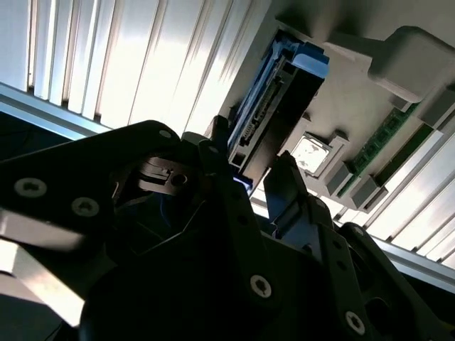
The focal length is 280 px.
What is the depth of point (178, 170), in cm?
11.1
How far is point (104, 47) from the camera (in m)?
0.288
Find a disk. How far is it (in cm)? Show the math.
Pixel: (281, 99)
Edge pixels: (241, 173), (307, 43)
Size in the image = sqrt((307 - 241)**2 + (173 - 43)**2) = 146 px
True size ~ 7.5 cm
Distance = focal length * true size / size in the image = 280 * 7.5 / 146 = 14.4 cm
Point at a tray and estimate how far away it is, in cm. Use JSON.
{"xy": [355, 93], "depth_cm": 27.7}
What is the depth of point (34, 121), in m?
0.337
